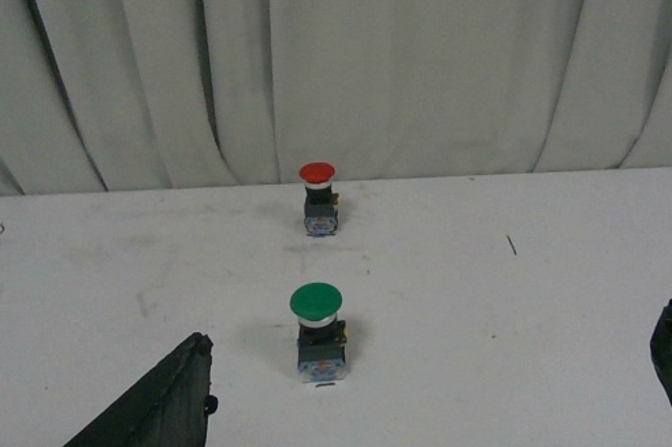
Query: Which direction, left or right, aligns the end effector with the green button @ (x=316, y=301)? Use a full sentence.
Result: Horizontally, the green button @ (x=316, y=301) is offset from the gripper to the left.
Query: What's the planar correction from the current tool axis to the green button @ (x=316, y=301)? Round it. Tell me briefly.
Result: Shift 5 centimeters left and 18 centimeters down.
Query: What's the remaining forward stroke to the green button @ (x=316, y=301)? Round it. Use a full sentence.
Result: For the fingertips to be even with the green button @ (x=316, y=301), the arm must advance 23 centimeters.
